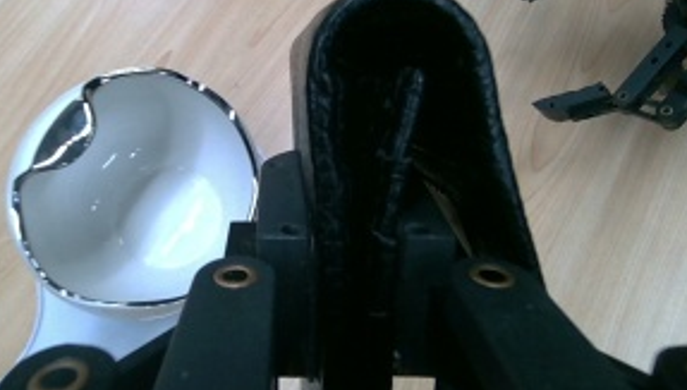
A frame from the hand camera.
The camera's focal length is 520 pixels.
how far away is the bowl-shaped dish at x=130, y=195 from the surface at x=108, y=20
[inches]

about 6.5 inches

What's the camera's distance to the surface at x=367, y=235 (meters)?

about 0.086 meters

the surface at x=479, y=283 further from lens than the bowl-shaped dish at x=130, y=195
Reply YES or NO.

NO

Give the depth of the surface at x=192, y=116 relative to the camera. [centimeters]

about 30.2 centimeters

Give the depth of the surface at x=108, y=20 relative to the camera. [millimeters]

about 393 millimeters

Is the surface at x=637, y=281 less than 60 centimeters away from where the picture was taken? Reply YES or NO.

YES

